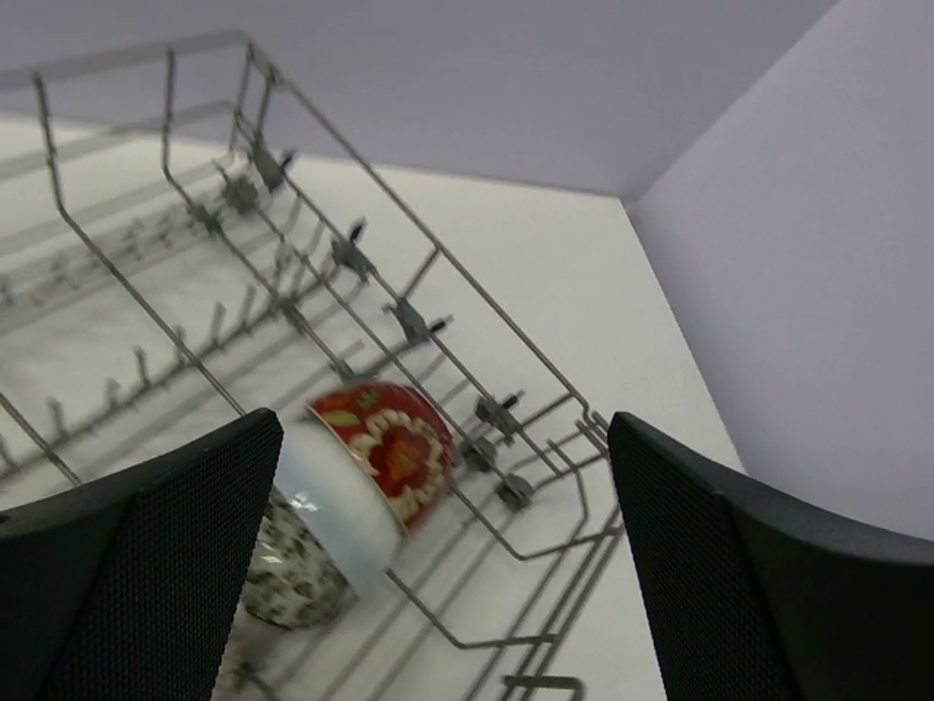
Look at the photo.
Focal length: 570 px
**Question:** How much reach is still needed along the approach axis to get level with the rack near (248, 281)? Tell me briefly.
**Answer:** The axial distance from the jaws to the rack near (248, 281) is 28 centimeters.

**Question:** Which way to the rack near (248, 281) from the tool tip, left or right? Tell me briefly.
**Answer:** The rack near (248, 281) lies to the gripper's left.

